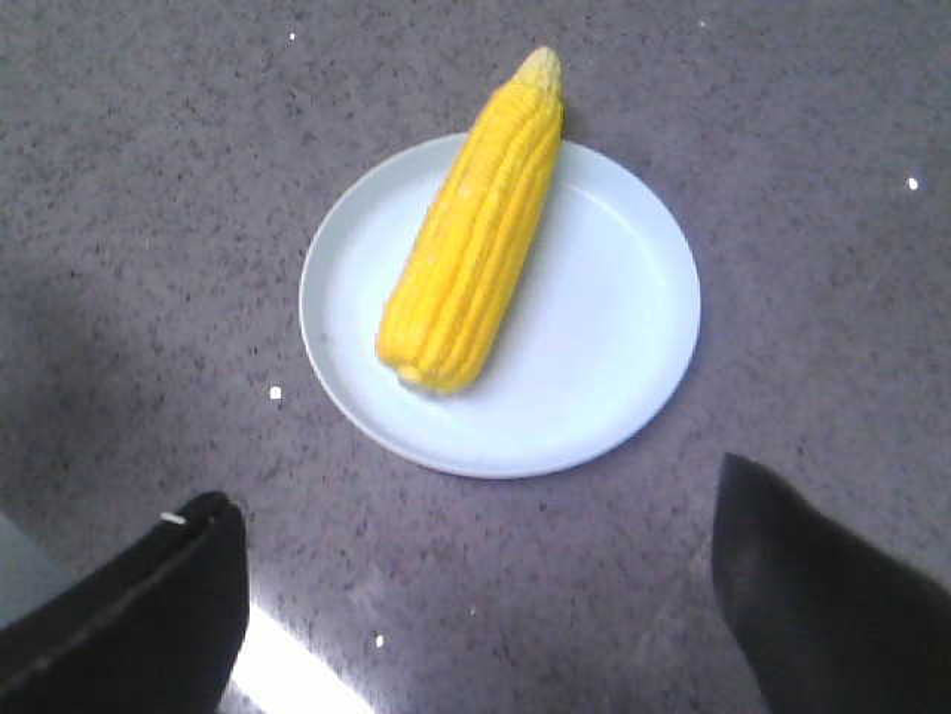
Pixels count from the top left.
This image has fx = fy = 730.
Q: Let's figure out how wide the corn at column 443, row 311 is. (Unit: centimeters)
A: 4.7 centimeters
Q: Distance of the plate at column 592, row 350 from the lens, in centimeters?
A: 34.5 centimeters
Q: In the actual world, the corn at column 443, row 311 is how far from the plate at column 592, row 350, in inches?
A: 3.2 inches
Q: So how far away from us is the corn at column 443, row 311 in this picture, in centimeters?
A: 30.3 centimeters
